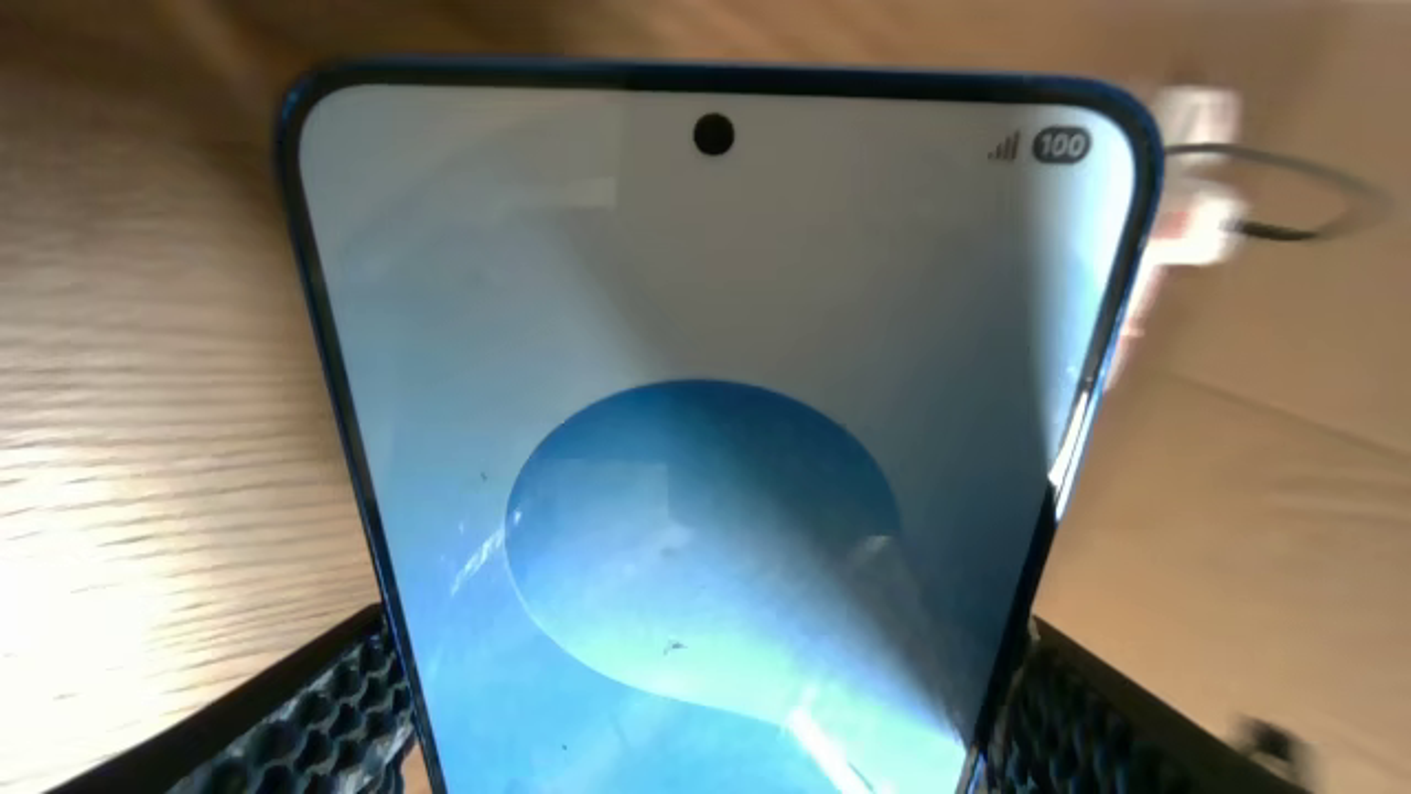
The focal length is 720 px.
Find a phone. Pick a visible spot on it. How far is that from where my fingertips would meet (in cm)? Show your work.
Where the fingertips would meet: at (704, 651), depth ≈ 9.5 cm
Phone: at (717, 296), depth ≈ 6.9 cm
Ahead = object depth − fingertip depth = 6.9 − 9.5 = -2.6 cm
Right of the fingertips ≈ 0.2 cm
Down from the fingertips ≈ -4.3 cm
Distance = √(ahead² + right² + down²) = √((-2.6)² + 0.2² + (-4.3)²) = 5.0 cm
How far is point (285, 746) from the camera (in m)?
0.07
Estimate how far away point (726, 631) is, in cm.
8.4
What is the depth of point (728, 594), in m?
0.08
